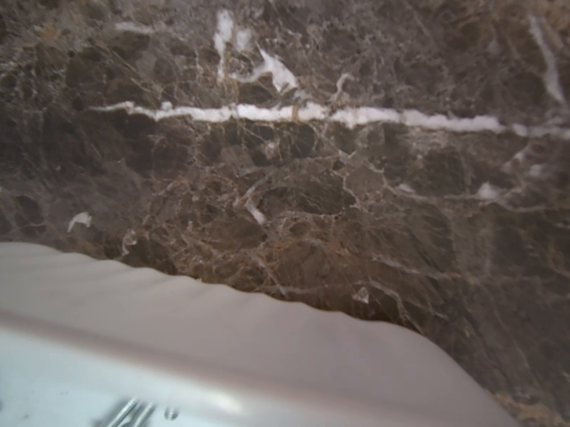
* **the screw at pixel (122, 410) vertical misalignment, end effector frame:** 30 mm down.
* **the screw at pixel (122, 410) left/right from fingers:** 83 mm left.
